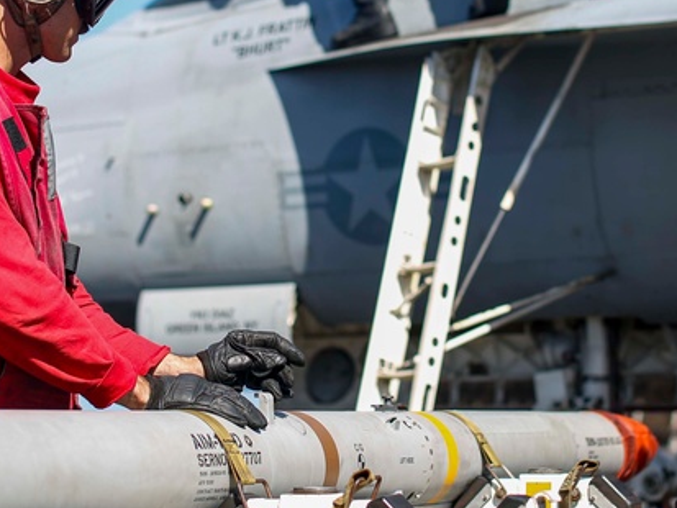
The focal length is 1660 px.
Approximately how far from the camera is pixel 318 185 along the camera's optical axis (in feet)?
27.4

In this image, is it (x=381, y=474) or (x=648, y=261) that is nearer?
(x=381, y=474)

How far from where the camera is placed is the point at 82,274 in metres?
9.12

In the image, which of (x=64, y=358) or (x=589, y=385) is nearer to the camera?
(x=64, y=358)

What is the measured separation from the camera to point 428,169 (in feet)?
24.9

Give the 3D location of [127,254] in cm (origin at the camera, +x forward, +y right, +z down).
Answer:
(898, -113, 0)

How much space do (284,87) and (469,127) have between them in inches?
54.3

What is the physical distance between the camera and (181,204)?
8774 millimetres

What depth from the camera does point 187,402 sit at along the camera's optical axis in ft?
12.2

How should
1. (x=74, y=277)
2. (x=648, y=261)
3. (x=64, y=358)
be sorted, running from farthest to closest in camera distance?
(x=648, y=261)
(x=74, y=277)
(x=64, y=358)

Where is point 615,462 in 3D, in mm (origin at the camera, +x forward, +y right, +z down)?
(5856, 979, 738)

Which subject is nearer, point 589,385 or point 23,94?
point 23,94

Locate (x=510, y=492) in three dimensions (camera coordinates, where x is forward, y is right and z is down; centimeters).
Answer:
(458, 47, 66)

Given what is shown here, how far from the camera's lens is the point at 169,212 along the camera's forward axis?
28.9 ft

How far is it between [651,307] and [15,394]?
4.95 m

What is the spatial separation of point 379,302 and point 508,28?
1350mm

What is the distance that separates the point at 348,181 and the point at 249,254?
73 cm

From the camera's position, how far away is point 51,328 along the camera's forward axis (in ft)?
11.1

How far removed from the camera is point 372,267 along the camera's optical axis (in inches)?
327

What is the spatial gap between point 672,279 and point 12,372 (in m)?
4.78

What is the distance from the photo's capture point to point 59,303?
3.40 metres

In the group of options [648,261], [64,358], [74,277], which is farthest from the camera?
[648,261]

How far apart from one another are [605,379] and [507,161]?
4.20 ft
